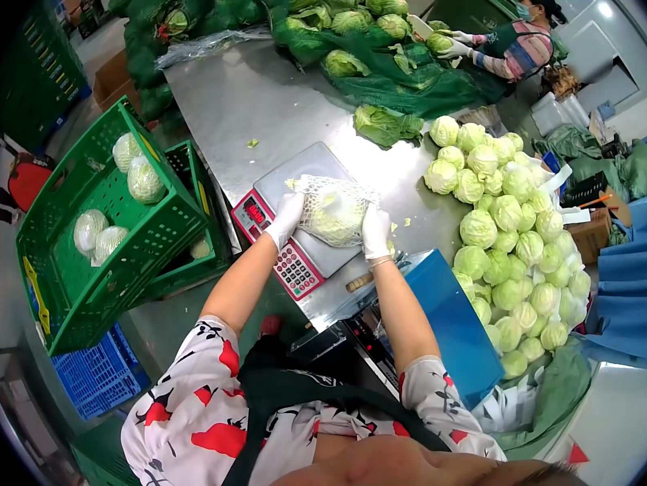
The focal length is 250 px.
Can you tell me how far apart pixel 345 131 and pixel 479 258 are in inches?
23.51

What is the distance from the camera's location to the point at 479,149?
2.140ft

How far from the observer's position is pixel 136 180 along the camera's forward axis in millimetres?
478

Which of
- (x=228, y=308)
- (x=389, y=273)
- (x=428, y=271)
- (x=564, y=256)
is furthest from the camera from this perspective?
(x=564, y=256)

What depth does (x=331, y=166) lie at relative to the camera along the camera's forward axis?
64.1 centimetres

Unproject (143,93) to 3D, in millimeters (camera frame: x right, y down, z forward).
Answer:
(-907, -731, 821)

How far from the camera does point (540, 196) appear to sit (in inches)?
25.31

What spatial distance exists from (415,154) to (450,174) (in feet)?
0.57

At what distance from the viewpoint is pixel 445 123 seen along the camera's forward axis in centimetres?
73.7

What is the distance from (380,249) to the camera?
496 millimetres

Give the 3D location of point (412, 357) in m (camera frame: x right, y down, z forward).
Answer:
(0.155, 0.204, 0.387)

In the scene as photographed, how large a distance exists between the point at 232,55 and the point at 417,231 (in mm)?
1027

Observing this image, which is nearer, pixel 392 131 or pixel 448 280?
pixel 448 280

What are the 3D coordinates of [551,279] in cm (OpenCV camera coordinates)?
(92.5, 15.4, 68.7)

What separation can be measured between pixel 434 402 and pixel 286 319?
1.16 metres

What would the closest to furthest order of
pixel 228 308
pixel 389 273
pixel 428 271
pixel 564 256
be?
pixel 228 308, pixel 389 273, pixel 428 271, pixel 564 256

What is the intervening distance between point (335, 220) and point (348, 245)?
0.09 m

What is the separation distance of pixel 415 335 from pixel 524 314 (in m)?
0.63

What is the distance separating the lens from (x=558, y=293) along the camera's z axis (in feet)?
2.13

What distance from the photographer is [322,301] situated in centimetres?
68.3

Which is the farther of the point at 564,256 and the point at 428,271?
the point at 564,256

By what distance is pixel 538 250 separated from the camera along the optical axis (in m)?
0.63

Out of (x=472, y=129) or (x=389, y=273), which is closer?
(x=389, y=273)
